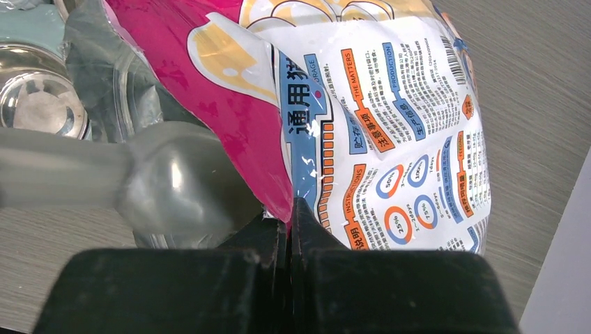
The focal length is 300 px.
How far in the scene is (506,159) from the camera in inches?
17.62

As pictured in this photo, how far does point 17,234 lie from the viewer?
0.323m

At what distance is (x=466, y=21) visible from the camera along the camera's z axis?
0.419 metres

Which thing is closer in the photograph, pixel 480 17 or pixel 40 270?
pixel 40 270

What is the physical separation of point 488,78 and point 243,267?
50.7cm

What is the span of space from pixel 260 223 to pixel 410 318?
0.078 m

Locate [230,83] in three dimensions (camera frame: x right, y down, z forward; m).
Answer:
(-0.027, -0.034, 0.120)

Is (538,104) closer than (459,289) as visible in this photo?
No

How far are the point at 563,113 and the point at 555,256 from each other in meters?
0.227

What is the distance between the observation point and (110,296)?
0.102 ft

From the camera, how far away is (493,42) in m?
0.430

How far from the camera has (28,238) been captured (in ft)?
1.068

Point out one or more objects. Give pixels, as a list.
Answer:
- bag (390, 125)

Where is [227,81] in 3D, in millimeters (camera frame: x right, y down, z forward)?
(-28, -34, 120)

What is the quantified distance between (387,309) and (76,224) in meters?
0.401

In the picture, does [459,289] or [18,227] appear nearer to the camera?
[459,289]

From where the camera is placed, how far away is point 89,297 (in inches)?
1.22

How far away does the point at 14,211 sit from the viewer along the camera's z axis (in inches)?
12.64
